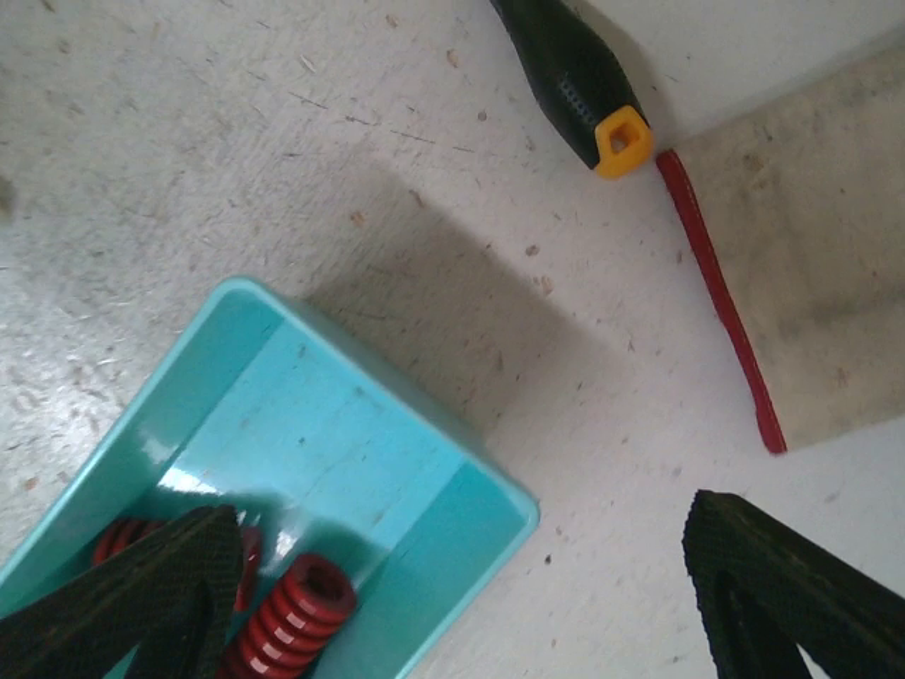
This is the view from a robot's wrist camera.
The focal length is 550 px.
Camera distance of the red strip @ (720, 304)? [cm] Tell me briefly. The depth is 21.7 centimeters.
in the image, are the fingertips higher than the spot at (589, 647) Yes.
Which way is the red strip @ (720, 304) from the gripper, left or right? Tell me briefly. From what I can see, right.
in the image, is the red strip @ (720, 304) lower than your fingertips No.
